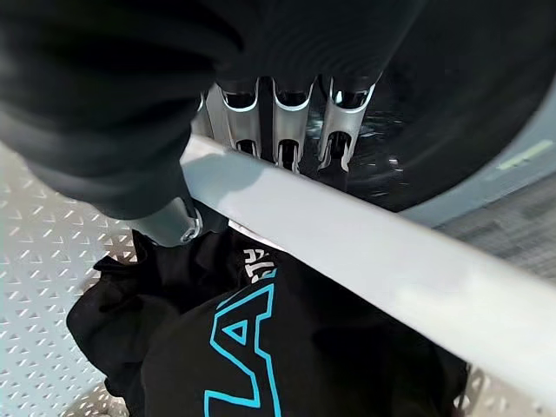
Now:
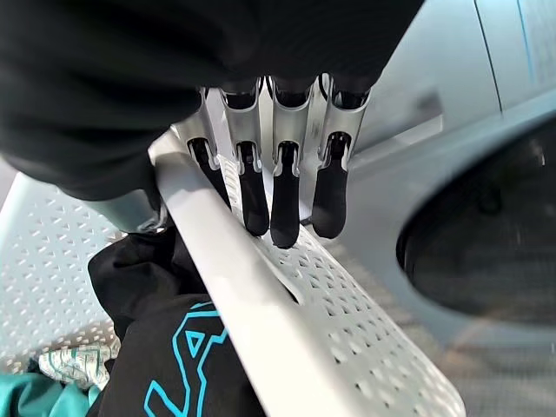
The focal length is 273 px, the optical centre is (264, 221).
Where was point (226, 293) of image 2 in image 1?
moved
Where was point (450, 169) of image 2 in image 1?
hidden
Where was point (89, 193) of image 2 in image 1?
on the gripper
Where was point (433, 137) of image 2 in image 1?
hidden
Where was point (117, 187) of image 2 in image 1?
on the gripper
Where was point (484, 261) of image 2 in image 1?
hidden
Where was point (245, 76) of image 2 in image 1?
on the gripper
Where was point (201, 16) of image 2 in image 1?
on the gripper
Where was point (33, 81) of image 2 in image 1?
on the gripper
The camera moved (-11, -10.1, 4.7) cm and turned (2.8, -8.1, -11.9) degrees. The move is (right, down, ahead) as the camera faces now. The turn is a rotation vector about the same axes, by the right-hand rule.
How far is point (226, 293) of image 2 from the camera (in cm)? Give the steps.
Match in image 1: it moved, so can't triangulate
Estimated depth ≈ 7.0 cm
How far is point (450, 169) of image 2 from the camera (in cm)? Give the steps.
Match in image 1: hidden, so can't triangulate
Estimated depth ≈ 26.1 cm
